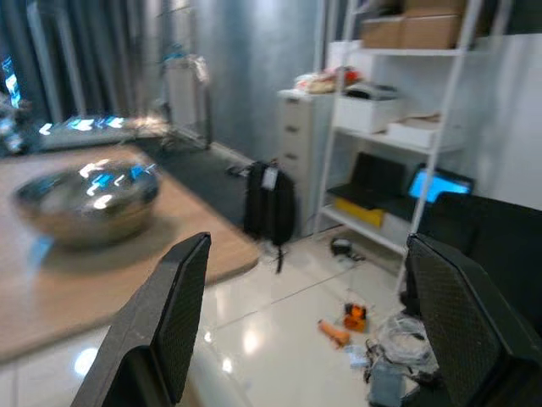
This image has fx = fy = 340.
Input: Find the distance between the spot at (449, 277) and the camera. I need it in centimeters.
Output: 8.3 centimeters
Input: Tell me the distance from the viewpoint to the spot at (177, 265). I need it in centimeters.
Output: 8.4 centimeters
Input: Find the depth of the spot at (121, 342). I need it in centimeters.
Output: 6.5 centimeters
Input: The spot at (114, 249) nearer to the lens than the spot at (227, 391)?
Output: Yes
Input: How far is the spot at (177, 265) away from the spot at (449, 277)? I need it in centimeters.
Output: 6.7 centimeters
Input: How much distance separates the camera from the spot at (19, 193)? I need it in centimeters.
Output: 41.4 centimeters
